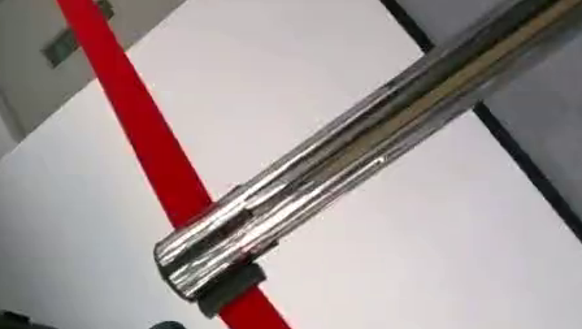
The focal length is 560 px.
Tell me the distance from the viewpoint to pixel x=522, y=324. (Unit: metres) No need to be exact. Tell me briefly.
2.9 meters, roughly.
How far from the camera would you say pixel x=500, y=281 is (metres)? No need to be exact. Tell me briefly.
Roughly 3.0 meters.
Which would the camera see as farther away: pixel x=541, y=263 or pixel x=259, y=223? Answer in a sentence.
I'd go with pixel x=541, y=263.
Give me the range from the camera to pixel x=481, y=172. (Unit: metres) No need to be exact. Tell me briefly.
About 3.1 meters.
What distance separates pixel x=394, y=212 from the camera (metres)? No need to be exact. Answer in a sentence.
It's roughly 3.2 meters from the lens.
How far back from the lens is pixel x=552, y=242 (metres)? No need to be exact. Tell me briefly.
2.9 meters.
